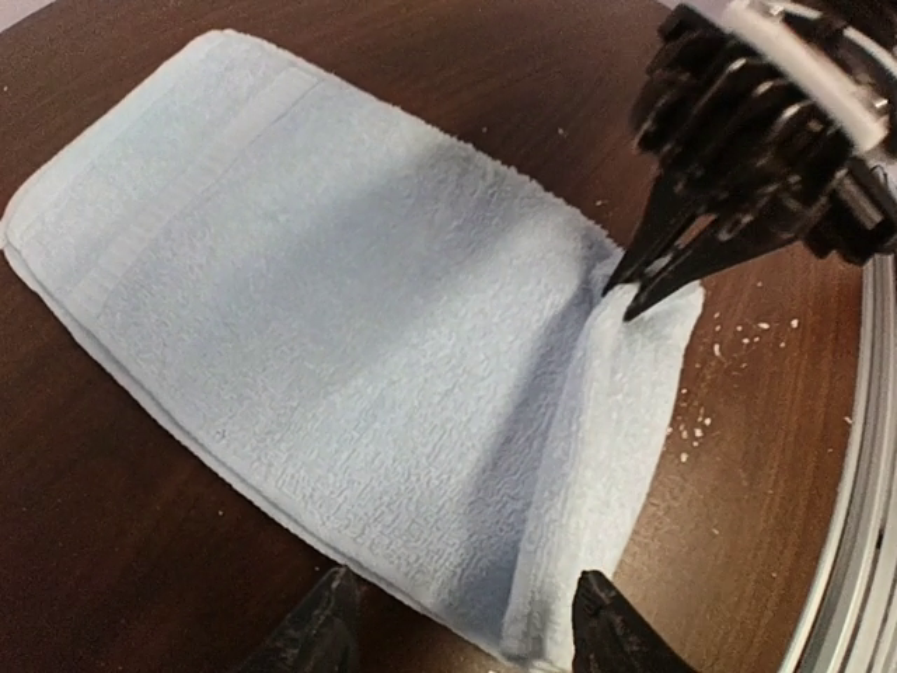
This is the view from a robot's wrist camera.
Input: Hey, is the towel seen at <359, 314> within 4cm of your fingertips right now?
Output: No
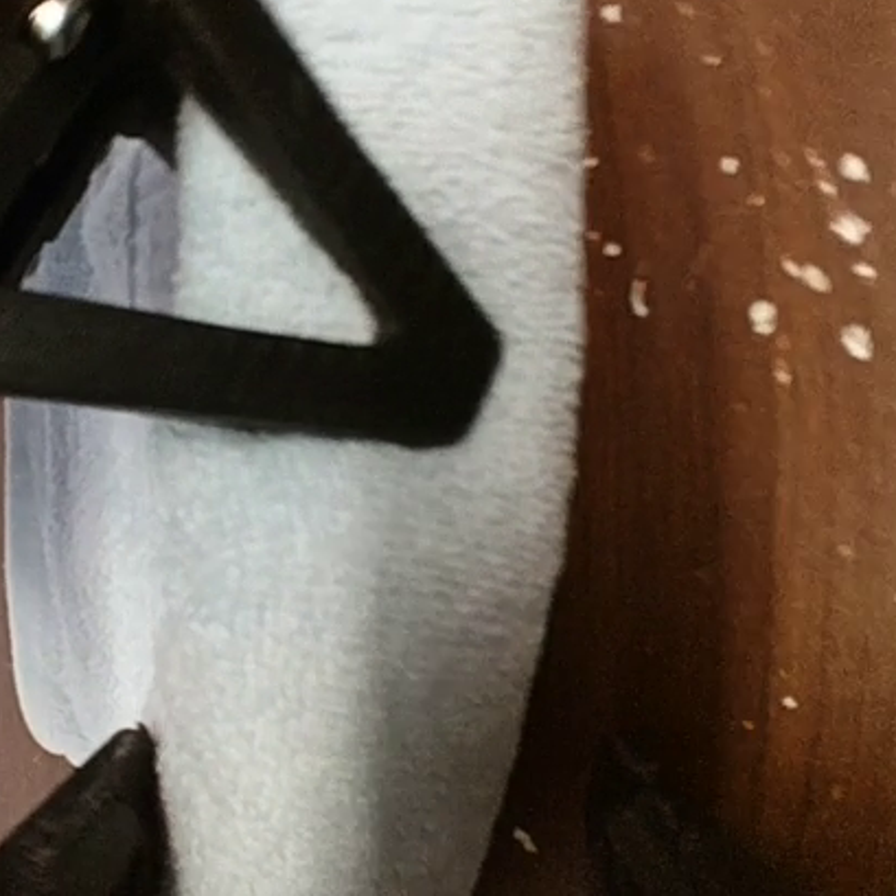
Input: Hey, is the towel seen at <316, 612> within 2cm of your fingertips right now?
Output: No
